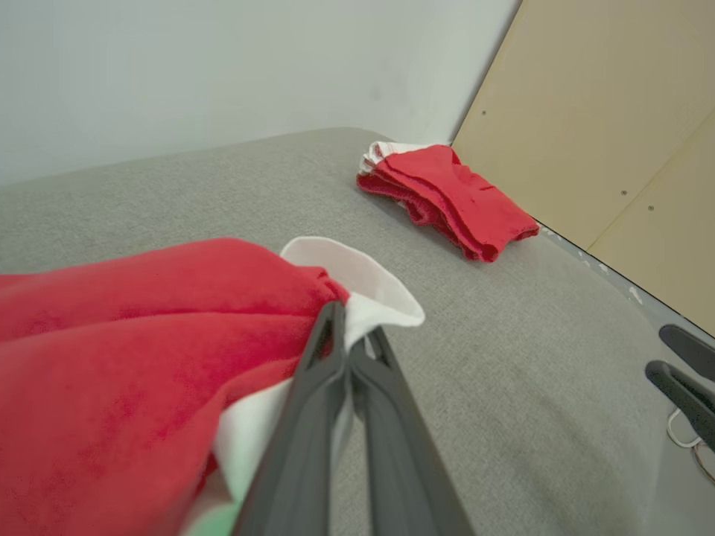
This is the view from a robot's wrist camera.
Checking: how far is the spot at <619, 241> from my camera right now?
131.4 cm.

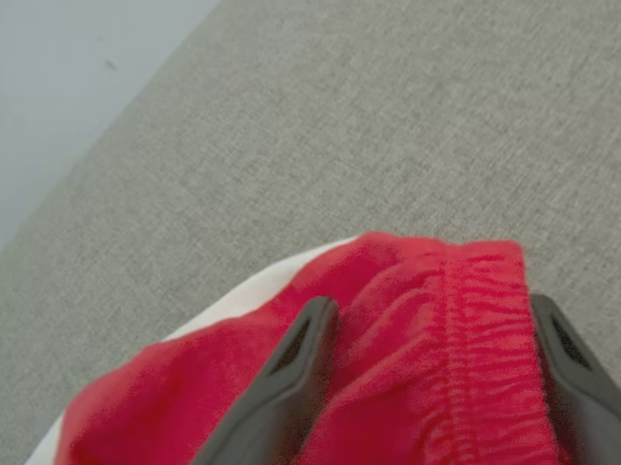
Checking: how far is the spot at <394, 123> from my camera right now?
19.3 cm.

